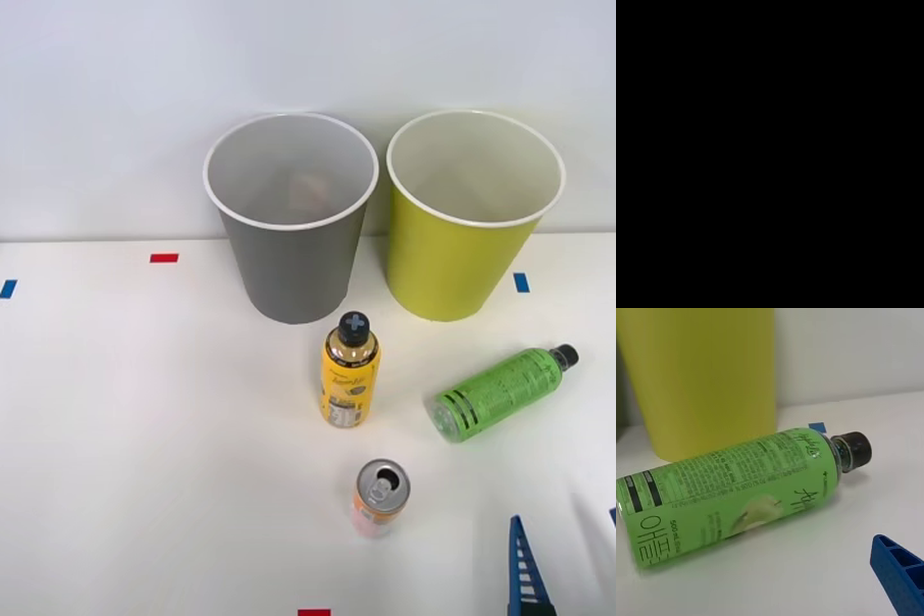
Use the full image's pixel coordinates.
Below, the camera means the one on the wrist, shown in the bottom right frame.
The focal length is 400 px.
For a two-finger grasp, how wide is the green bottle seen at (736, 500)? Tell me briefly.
The real-world width of the green bottle seen at (736, 500) is close to 6.0 cm.

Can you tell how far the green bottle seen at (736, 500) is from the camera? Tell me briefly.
In this image, the depth of the green bottle seen at (736, 500) is roughly 27.3 cm.

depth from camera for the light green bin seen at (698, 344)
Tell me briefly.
The distance between the lens and the light green bin seen at (698, 344) is 39.1 cm.

